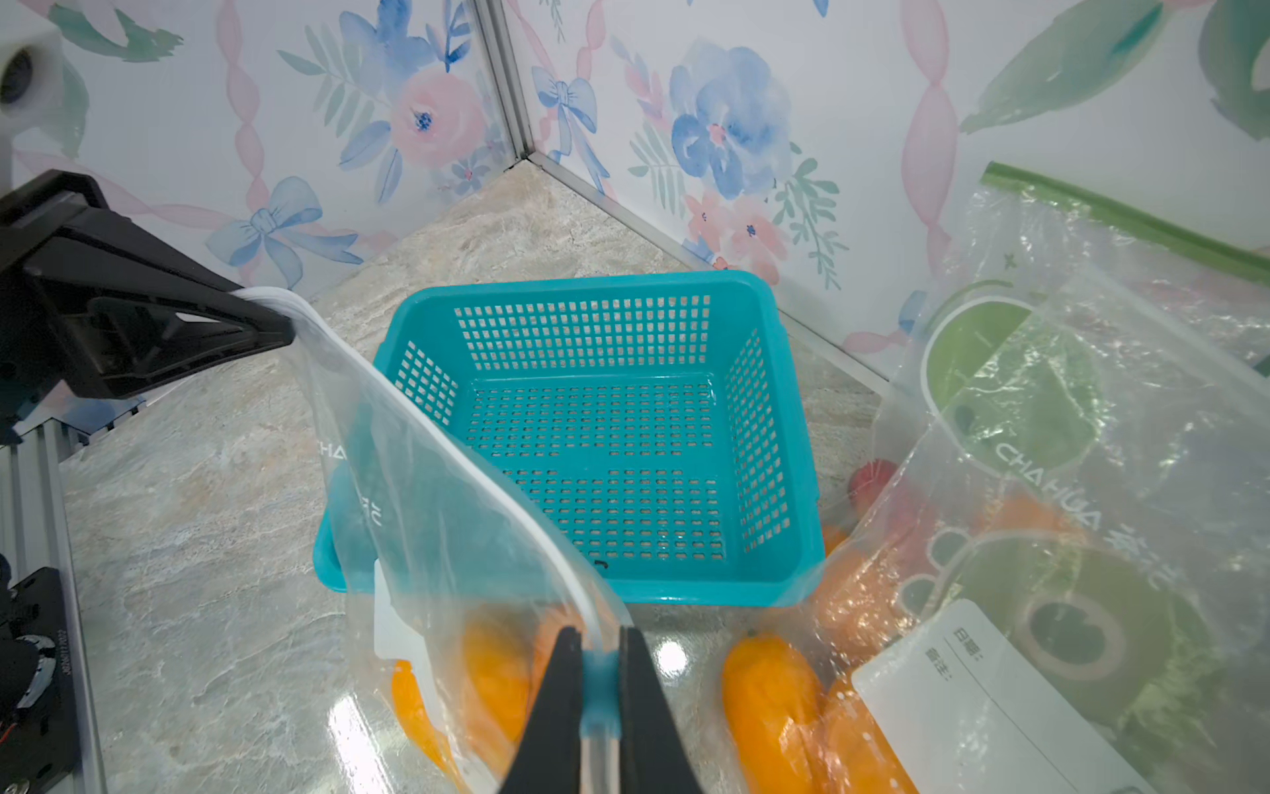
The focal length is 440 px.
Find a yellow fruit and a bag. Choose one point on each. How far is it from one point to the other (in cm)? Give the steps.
Yellow fruit: pixel (769, 676), depth ≈ 27.7 cm
Bag: pixel (1025, 638), depth ≈ 20.2 cm
Gap across the image ≈ 10.8 cm
Depth gap = 27.7 − 20.2 = 7.5 cm
Total distance = √(gap across the image² + depth gap²) = √(10.8² + 7.5²) = 13.1 cm
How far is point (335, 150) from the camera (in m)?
0.598
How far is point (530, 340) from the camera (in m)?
0.465
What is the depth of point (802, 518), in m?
0.298
